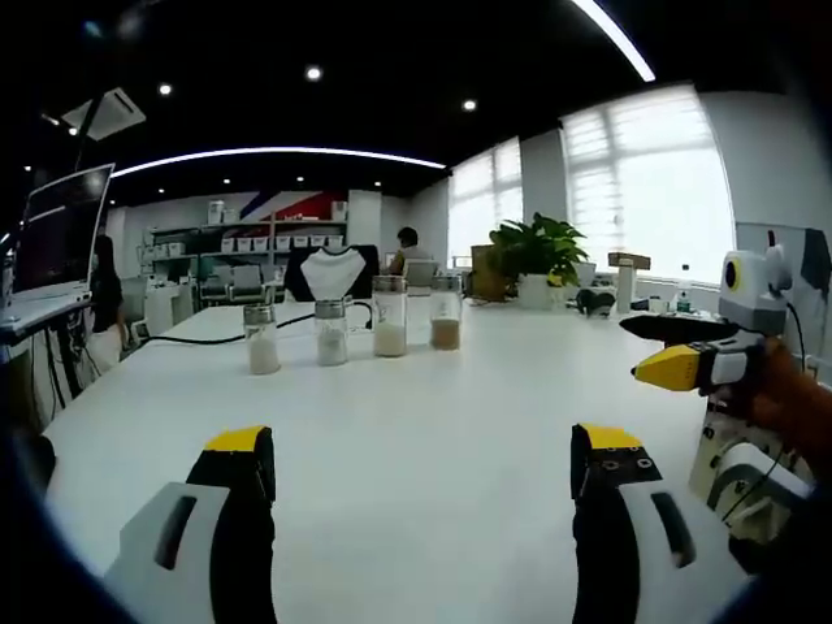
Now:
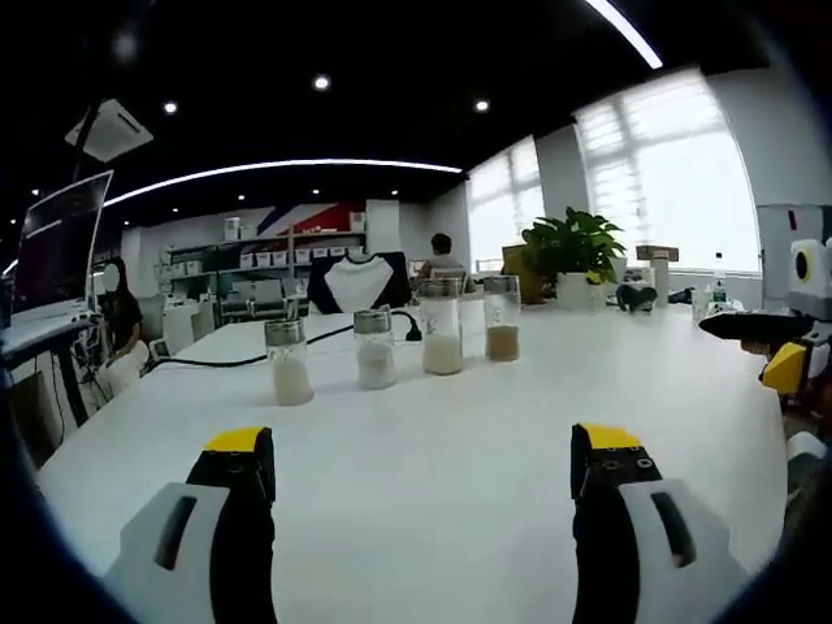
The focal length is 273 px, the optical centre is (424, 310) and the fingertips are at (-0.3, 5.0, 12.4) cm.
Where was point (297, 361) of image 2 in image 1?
[268, 340]
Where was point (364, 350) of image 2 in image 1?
[323, 333]
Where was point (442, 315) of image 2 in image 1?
[392, 307]
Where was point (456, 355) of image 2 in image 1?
[401, 342]
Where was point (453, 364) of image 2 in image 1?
[397, 349]
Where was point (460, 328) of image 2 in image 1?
[406, 319]
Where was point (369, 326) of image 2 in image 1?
[329, 313]
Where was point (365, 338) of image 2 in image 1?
[325, 323]
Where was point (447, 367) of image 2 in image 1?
[392, 351]
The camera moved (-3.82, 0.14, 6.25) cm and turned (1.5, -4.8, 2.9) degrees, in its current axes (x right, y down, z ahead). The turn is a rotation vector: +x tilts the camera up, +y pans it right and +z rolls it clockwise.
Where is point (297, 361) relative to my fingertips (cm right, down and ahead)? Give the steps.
In image 1: (268, 340)
Lens distortion: too large to triangulate
Depth ≈ 25.1 cm
Right of the camera ≈ -12.8 cm
Down from the camera ≈ 5.1 cm
From the fingertips = (right, down, depth) − fingertips = (-12.8, 5.1, 25.1) − (-0.3, 5.0, 12.4) = (-12.5, 0.1, 12.7) cm
Between the fingers? no
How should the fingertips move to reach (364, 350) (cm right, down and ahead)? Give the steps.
In image 1: (323, 333)
Lens distortion: too large to triangulate
Depth ≈ 29.2 cm
Right of the camera = (x − centre x) × depth ÷ focal length = (364 − 424) × 29.2 ÷ 273 = -6.4 cm
Down from the camera = (y − centre y) × depth ÷ focal length = (350 − 310) × 29.2 ÷ 273 = 4.3 cm
From the fingertips = (right, down, depth) − fingertips = (-6.4, 4.3, 29.2) − (-0.3, 5.0, 12.4) = (-6.1, -0.7, 16.8) cm
Between the fingers? no
